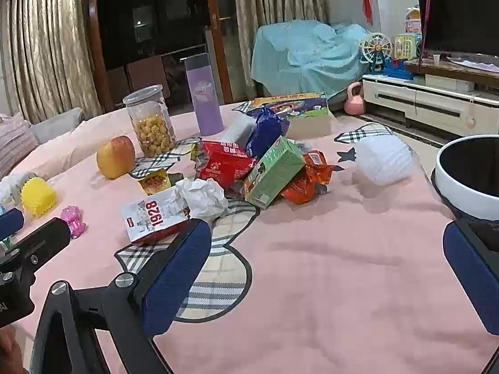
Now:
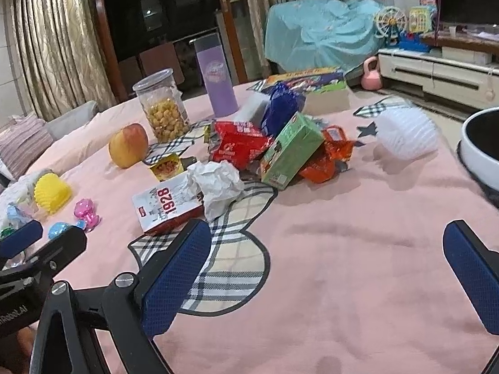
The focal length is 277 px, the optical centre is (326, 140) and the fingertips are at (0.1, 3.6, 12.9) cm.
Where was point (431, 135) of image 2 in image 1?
[407, 162]
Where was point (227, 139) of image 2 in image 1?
[214, 158]
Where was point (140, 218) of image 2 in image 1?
[128, 228]
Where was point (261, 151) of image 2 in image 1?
[245, 171]
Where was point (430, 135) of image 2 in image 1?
[405, 162]
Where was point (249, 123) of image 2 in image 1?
[235, 144]
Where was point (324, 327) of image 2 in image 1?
[303, 335]
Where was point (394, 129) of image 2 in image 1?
[372, 155]
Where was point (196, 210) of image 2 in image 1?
[182, 224]
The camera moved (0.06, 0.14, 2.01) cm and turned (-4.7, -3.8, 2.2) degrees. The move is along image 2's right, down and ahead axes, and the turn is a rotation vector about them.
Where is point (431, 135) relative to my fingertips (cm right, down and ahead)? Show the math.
Same point in image 1: (407, 162)
Lens distortion: small
With the camera's turn undone = (407, 162) rotated by (4.7, 3.8, -2.2) degrees = (427, 136)
Shift in x = 427 − 431 = -4 px, too small to triangulate
Depth by eye ≈ 31.2 cm
Right of the camera ≈ 12.5 cm
Down from the camera ≈ -0.6 cm
From the fingertips = (right, down, depth) − fingertips = (12.5, -0.6, 31.2) − (0.1, 3.6, 12.9) = (12.4, -4.2, 18.3) cm
If I closed now, would that point be between the fingertips? no
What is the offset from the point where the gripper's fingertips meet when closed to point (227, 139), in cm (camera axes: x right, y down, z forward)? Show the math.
Same point in image 1: (214, 158)
Lens distortion: small
With the camera's turn undone = (214, 158) rotated by (4.7, 3.8, -2.2) degrees = (235, 139)
Shift in x = 235 − 227 = 8 px, too small to triangulate
Depth by eye ≈ 31.5 cm
Right of the camera ≈ -11.7 cm
Down from the camera ≈ -0.2 cm
From the fingertips = (right, down, depth) − fingertips = (-11.7, -0.2, 31.5) − (0.1, 3.6, 12.9) = (-11.8, -3.8, 18.6) cm
If I closed now, would that point be between the fingertips? no
